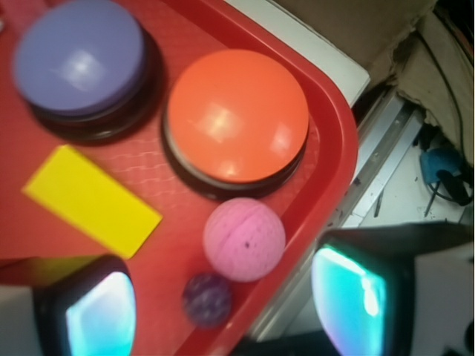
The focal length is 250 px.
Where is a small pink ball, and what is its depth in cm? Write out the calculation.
Location: (245, 233)
Edges: (214, 210), (272, 268)
Span in pixels = sqrt((272 - 214)^2 + (268 - 210)^2) = 82 px
Actual span ≈ 3.9 cm
Depth = focal length * actual span / span in pixels = 250 * 3.9 / 82 = 11.9 cm
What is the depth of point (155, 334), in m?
0.134
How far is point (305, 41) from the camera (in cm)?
18.0
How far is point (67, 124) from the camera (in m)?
0.127
